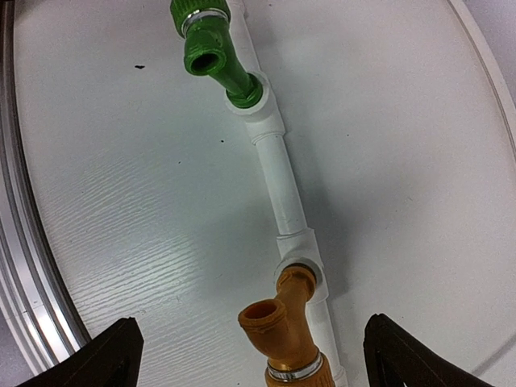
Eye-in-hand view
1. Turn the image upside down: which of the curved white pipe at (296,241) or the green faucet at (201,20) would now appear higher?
the curved white pipe
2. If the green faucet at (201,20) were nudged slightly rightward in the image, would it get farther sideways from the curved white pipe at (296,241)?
no
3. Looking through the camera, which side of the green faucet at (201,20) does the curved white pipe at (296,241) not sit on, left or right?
left
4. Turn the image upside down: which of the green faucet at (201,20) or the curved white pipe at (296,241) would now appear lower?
the green faucet
